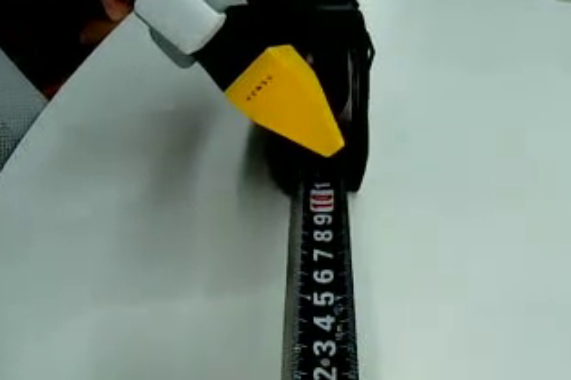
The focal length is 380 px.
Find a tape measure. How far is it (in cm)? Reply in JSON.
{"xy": [319, 281], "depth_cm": 13.6}
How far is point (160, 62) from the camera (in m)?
0.31
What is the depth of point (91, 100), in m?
0.28
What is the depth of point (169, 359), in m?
0.14
